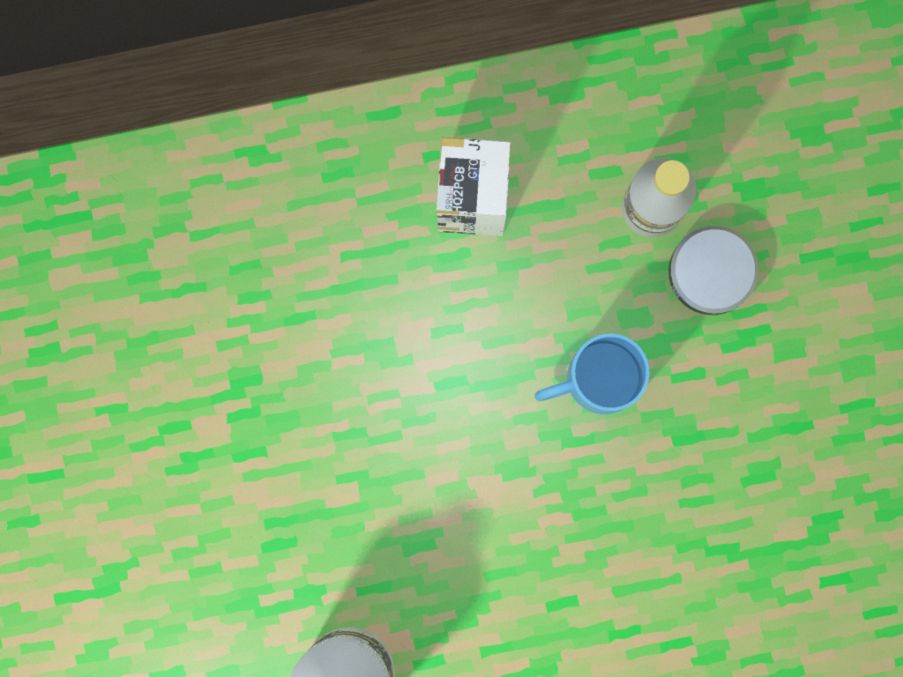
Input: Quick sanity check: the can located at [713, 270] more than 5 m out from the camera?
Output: No.
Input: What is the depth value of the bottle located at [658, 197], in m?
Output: About 2.24 m.
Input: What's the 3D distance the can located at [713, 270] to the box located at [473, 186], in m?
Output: About 0.28 m.
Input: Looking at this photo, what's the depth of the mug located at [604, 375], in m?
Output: About 2.41 m.
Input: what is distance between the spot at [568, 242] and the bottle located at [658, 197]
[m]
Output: About 0.20 m.
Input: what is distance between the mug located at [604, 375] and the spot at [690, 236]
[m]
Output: About 0.16 m.
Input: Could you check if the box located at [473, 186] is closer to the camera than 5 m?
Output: Yes.
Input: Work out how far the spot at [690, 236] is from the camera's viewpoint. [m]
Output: About 2.39 m.
